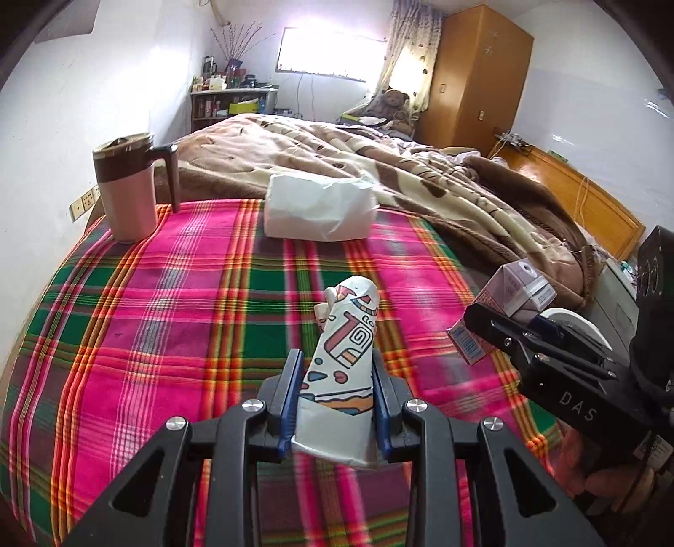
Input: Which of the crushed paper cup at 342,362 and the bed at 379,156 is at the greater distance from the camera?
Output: The bed.
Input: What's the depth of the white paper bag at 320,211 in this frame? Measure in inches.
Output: Roughly 11.5in from the viewpoint.
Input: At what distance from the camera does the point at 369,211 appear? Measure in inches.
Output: The depth is 12.1in.
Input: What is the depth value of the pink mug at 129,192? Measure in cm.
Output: It's about 22.1cm away.
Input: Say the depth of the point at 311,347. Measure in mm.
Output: I'd estimate 210mm.
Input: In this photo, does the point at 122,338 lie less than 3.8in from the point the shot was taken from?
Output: no
